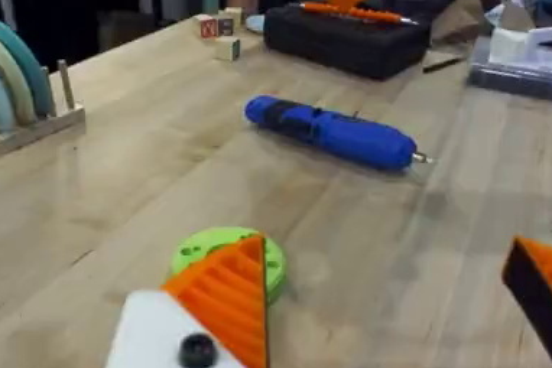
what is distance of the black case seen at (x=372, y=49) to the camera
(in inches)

approx. 30.2 in

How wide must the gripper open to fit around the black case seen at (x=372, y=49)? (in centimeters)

approx. 7.9 cm

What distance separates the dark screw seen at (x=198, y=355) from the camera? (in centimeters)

approx. 12.4 cm

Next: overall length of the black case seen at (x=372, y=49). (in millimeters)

approx. 258 mm

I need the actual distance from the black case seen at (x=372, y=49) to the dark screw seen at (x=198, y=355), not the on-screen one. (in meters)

approx. 0.725 m

